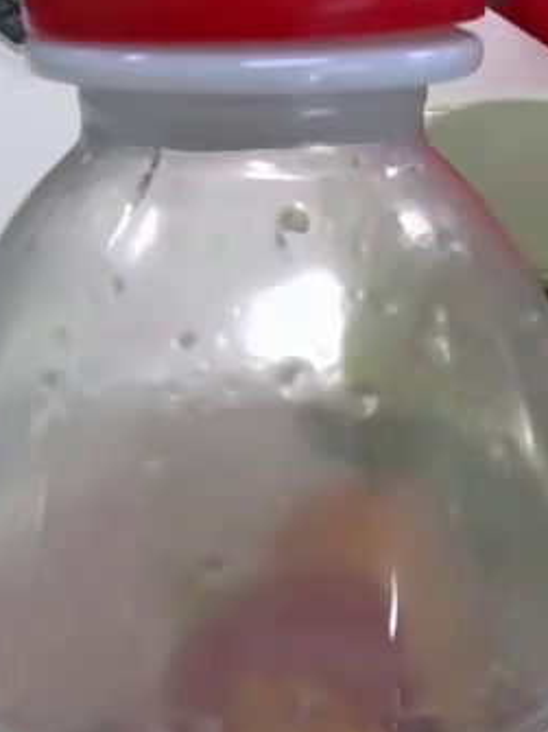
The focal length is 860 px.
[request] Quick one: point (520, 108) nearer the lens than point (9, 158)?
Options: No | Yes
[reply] Yes
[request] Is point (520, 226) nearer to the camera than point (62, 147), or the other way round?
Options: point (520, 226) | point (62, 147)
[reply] point (520, 226)
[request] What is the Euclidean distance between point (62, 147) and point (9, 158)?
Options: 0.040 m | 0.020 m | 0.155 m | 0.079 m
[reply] 0.040 m
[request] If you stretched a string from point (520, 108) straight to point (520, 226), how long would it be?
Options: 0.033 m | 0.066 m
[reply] 0.066 m
